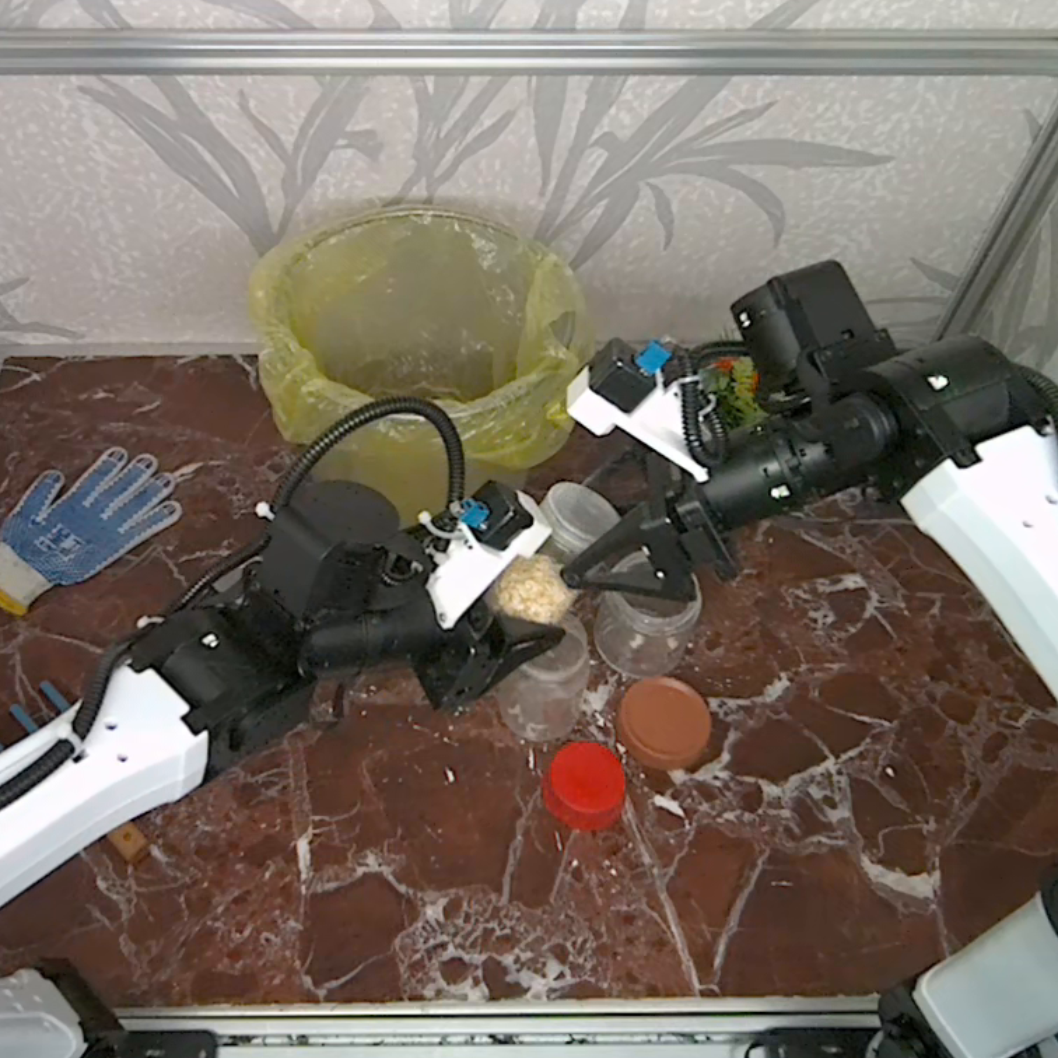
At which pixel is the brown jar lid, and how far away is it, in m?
(662, 725), 0.921 m
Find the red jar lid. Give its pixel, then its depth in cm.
(585, 784), 88.6 cm
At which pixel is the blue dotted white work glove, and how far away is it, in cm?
(53, 539), 105.9 cm
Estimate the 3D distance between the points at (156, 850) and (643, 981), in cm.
40.7
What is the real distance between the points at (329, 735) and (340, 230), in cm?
45.9
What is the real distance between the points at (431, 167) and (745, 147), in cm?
32.6
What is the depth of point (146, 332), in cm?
125.6
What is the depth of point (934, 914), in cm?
83.3
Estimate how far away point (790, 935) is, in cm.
82.6
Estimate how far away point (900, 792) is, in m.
0.90
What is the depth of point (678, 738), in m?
0.92
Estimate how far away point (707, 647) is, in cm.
98.7
